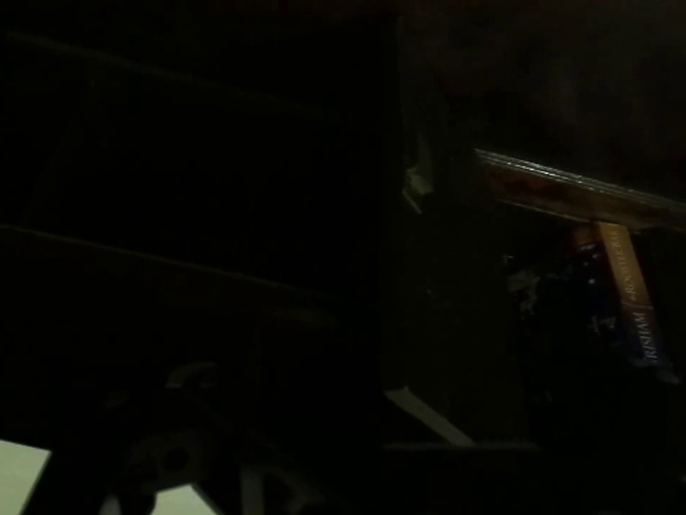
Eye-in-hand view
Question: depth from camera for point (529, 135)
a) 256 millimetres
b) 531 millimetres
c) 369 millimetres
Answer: c)

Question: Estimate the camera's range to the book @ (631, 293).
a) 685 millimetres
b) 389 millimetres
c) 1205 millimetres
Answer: b)

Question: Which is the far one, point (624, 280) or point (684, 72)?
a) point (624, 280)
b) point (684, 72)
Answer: a)

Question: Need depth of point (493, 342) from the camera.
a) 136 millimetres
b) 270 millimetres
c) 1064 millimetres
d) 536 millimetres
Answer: b)

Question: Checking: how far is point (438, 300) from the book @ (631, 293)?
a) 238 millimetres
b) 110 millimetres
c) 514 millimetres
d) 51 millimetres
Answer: a)

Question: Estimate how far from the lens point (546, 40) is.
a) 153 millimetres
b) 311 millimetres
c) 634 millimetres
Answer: b)

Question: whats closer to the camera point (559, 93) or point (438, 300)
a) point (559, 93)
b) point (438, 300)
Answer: b)

